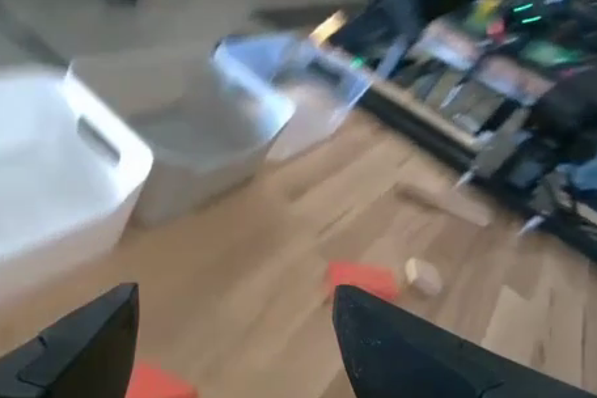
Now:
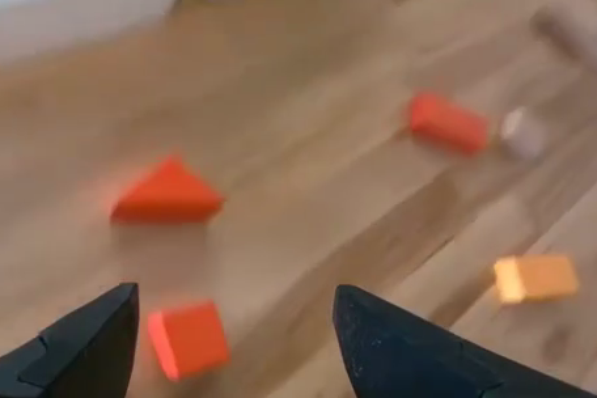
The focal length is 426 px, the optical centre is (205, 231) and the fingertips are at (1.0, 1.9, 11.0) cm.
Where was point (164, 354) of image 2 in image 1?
out of view
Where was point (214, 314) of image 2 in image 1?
out of view
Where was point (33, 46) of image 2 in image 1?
[7, 292]
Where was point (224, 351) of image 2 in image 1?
out of view
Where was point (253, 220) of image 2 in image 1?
out of view
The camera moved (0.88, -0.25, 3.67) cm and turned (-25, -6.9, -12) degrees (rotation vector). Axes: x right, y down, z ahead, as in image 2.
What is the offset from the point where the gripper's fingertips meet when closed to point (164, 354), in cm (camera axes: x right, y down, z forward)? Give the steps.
Same point in image 1: out of view, so can't triangulate
Depth ≈ 20.5 cm
Right of the camera = (x - centre x) · depth / focal length = (164 - 205) · 20.5 / 426 = -2.0 cm
Down from the camera = (y - centre y) · depth / focal length = (354 - 231) · 20.5 / 426 = 5.9 cm
Offset = (right, down, depth) - fingertips = (-2.0, 5.9, 20.5) - (1.0, 1.9, 11.0) = (-3.0, 4.0, 9.5) cm
If I closed now, would that point be between the fingertips? no
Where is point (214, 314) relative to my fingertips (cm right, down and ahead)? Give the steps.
Same point in image 1: out of view, so can't triangulate
Depth ≈ 20.5 cm
Right of the camera = (x - centre x) · depth / focal length = (214 - 205) · 20.5 / 426 = 0.4 cm
Down from the camera = (y - centre y) · depth / focal length = (314 - 231) · 20.5 / 426 = 4.0 cm
Offset = (right, down, depth) - fingertips = (0.4, 4.0, 20.5) - (1.0, 1.9, 11.0) = (-0.6, 2.1, 9.5) cm
If I closed now, would that point be between the fingertips? no
